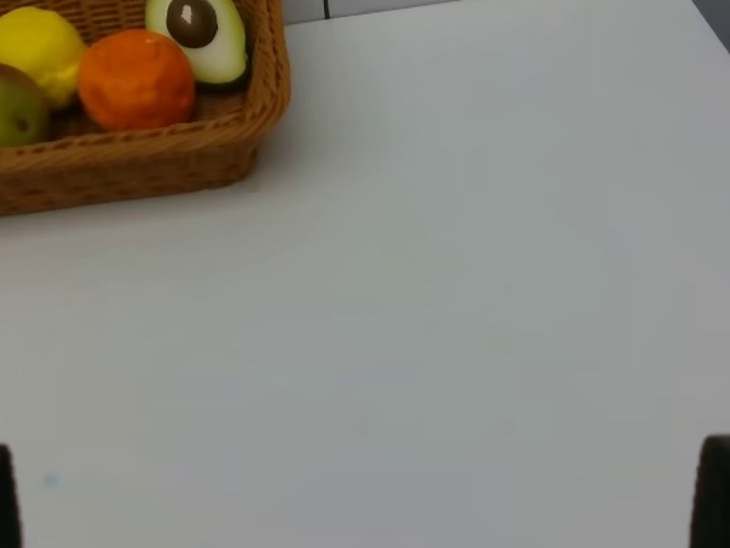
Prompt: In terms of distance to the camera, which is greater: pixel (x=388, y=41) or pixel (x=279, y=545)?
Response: pixel (x=388, y=41)

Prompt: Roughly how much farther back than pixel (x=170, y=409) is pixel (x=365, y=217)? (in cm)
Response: roughly 8.3 cm

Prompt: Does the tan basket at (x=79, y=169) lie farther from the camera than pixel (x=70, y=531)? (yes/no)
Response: yes

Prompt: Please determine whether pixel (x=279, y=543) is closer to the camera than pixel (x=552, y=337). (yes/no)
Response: yes

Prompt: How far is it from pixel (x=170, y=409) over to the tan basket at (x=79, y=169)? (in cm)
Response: roughly 15.4 cm

